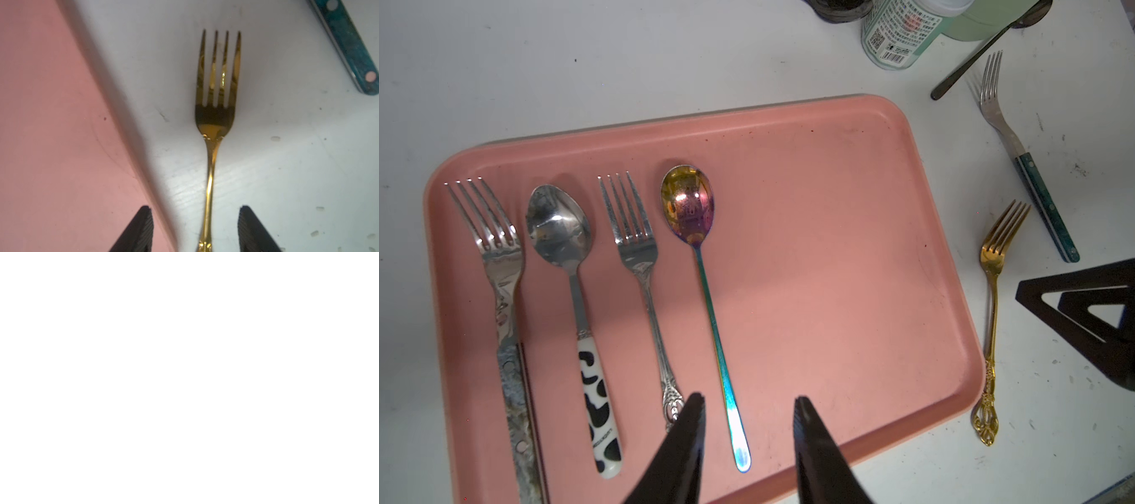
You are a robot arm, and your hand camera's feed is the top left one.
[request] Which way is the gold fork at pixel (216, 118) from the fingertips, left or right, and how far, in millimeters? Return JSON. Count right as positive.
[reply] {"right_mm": 14}
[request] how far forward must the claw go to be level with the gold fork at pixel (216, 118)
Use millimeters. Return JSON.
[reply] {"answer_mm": 52}
